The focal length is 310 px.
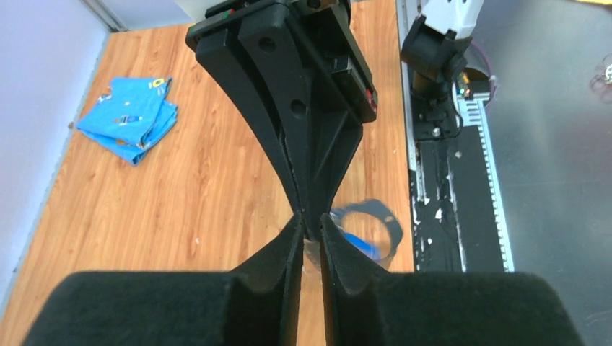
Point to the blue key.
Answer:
[359, 245]

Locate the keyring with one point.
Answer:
[369, 229]

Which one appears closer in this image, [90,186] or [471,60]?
[471,60]

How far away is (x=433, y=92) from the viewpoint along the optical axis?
51.1 centimetres

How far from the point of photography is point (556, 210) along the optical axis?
44.4 centimetres

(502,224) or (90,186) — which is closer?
(502,224)

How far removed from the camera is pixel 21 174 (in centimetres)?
60.4

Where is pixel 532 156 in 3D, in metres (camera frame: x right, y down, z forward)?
(0.344, -0.030, 0.479)

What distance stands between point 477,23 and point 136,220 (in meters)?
0.742

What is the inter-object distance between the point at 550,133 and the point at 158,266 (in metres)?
0.677

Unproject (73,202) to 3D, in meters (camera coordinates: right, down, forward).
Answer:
(-0.472, 0.052, 0.612)

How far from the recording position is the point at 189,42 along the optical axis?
0.154m

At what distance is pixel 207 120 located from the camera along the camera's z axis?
2.054 feet

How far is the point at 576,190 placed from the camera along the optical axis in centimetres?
44.9

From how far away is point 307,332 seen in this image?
446 millimetres

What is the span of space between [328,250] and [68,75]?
0.865 m

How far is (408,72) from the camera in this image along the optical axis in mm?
577

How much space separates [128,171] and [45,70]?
299 mm

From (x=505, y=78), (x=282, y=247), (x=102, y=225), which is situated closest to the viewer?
(x=282, y=247)
